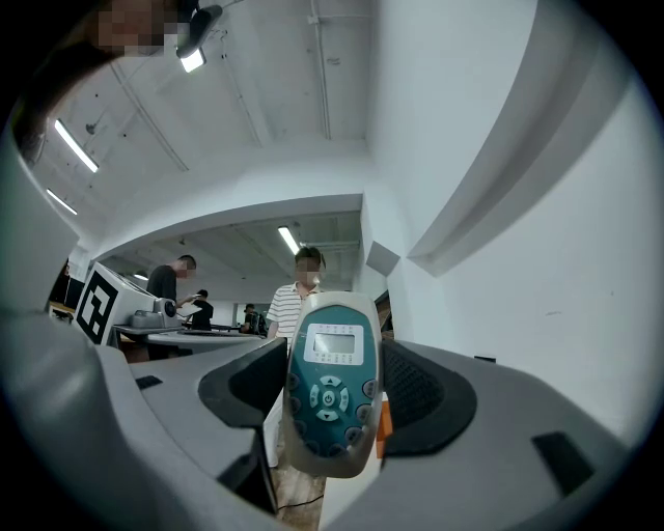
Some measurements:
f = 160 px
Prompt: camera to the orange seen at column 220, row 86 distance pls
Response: orange not visible

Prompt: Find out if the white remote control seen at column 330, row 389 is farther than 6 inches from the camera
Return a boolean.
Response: false

